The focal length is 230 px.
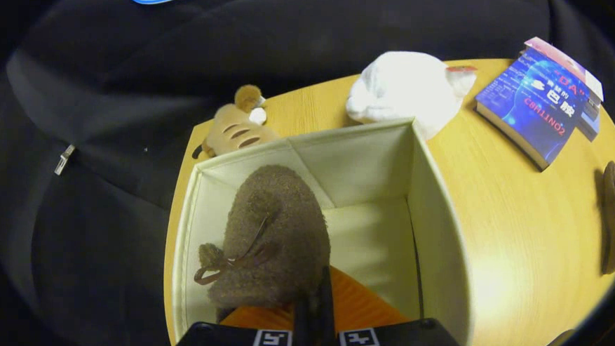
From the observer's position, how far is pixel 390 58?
25.2 cm

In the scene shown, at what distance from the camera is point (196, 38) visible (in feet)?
1.217

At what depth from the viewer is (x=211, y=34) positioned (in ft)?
1.216

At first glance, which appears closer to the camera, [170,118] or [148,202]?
[170,118]

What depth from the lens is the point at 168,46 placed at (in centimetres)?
36.9

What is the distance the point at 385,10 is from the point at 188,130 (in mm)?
646

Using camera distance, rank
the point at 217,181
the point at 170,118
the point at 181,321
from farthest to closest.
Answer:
the point at 170,118 > the point at 217,181 > the point at 181,321

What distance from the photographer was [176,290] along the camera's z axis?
128 mm

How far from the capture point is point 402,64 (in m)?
0.240

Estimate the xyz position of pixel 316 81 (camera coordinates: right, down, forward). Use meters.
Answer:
(0.020, -0.257, 0.521)

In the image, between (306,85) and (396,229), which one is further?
(306,85)

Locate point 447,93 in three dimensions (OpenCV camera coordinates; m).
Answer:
(0.174, -0.115, 0.234)

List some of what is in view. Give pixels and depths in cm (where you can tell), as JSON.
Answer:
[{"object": "white cloth", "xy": [404, 90], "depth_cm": 23.6}, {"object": "plush toy", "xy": [233, 125], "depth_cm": 39.2}, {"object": "brown fuzzy shoe", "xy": [275, 231]}, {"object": "open white storage box", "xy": [436, 231]}, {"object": "wooden counter", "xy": [513, 252]}, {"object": "blue book", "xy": [534, 104]}]

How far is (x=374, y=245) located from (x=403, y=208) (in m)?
0.062

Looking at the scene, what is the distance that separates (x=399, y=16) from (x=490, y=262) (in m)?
0.547

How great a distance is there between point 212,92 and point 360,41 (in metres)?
0.387

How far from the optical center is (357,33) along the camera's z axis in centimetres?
40.4

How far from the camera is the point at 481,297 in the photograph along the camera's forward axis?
17.3cm
